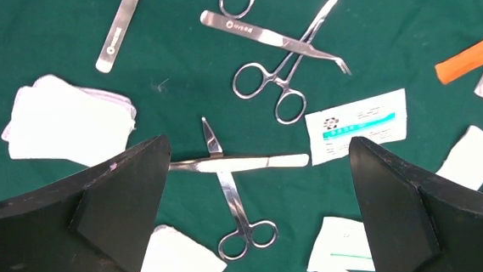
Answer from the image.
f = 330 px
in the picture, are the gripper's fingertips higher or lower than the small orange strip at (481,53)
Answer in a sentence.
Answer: In the picture, the gripper's fingertips appear lower than the small orange strip at (481,53).
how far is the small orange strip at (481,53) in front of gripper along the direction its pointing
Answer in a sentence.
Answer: Ignoring sideways offset, the small orange strip at (481,53) is ahead of the fingertips along the tool axis by 144 millimeters.
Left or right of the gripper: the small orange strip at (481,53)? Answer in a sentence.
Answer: With the gripper as reference, the small orange strip at (481,53) sits to the right.
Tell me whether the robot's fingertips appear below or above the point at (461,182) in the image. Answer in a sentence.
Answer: In the image, the robot's fingertips are above the point at (461,182).
